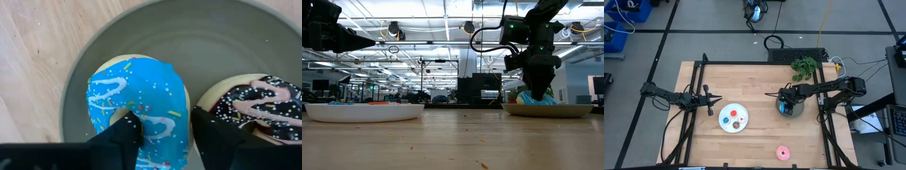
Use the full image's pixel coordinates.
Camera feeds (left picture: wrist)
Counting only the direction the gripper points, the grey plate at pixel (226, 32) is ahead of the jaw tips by 3 centimeters.
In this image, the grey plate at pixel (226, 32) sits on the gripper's right.
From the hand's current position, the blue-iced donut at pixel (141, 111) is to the left.
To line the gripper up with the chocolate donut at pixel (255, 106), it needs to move 5 centimeters right.
